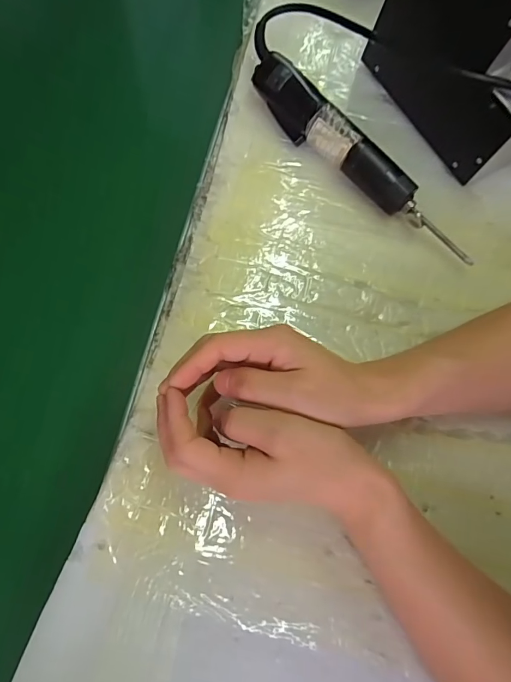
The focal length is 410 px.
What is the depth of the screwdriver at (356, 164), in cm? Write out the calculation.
Opposite edges: (259, 57), (471, 264)
Real size across the view ≈ 28.1 cm
Size in pixels = sqrt((471 - 259)^2 + (264 - 57)^2) = 296 px
Depth = focal length * real size / size in pixels = 410 * 28.1 / 296 = 38.9 cm
